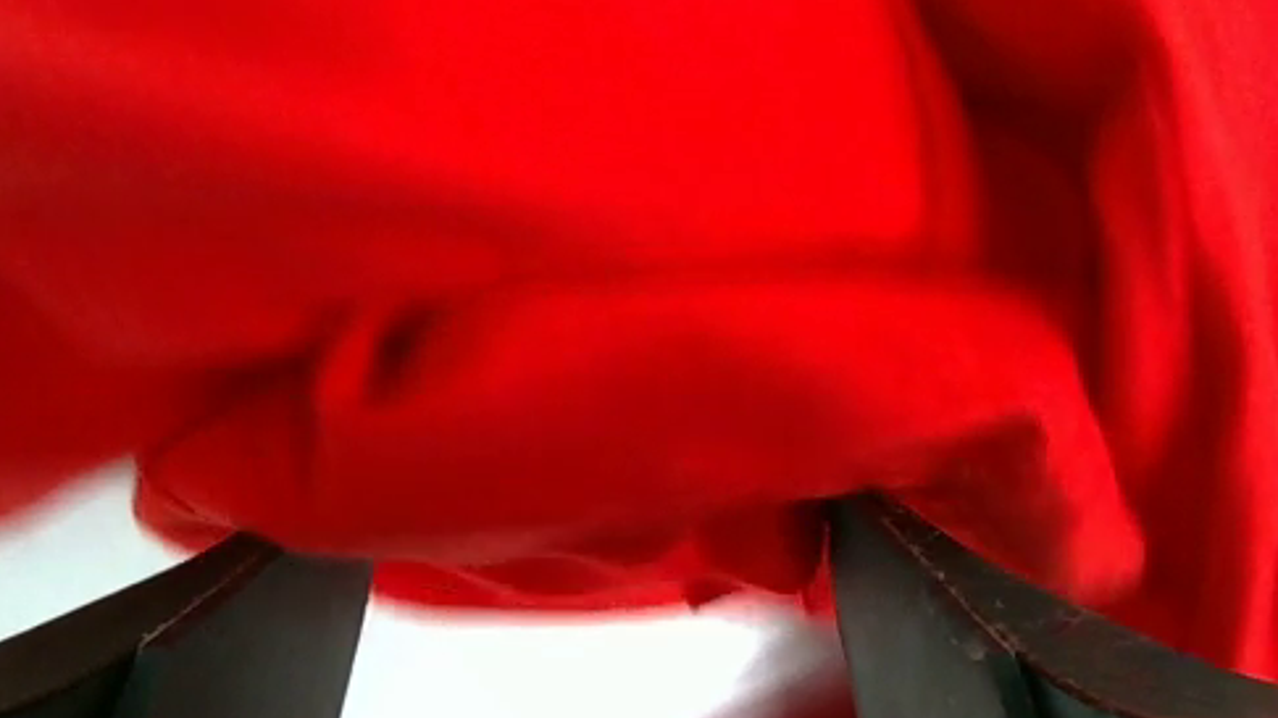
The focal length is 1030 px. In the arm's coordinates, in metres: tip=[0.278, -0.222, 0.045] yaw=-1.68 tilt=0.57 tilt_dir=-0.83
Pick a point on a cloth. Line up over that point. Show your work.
Cloth: at (535, 164)
Spot straight below the gripper: (593, 500)
Gap right in the image ≈ -0.010 m
Gap up in the image ≈ 0.054 m
Image right, in the arm's axes = (cos(yaw), sin(yaw)) = (cos(-1.68), sin(-1.68)) = (-0.109, -0.994)
Image up, in the arm's axes = (-sin(yaw), cos(yaw)) = (0.994, -0.109)
Move = gap right · image right + gap up · image up = -0.010 · (-0.109, -0.994) + 0.054 · (0.994, -0.109) = (0.055, 0.004) m
Goal = tip + move = (0.278, -0.222) + (0.055, 0.004) = (0.333, -0.218) m
Distance to move = √(0.055² + 0.004²) = 0.055 m
Lined up before the move (within 0.02 m)? 0.055 ≥ 0.02, so no
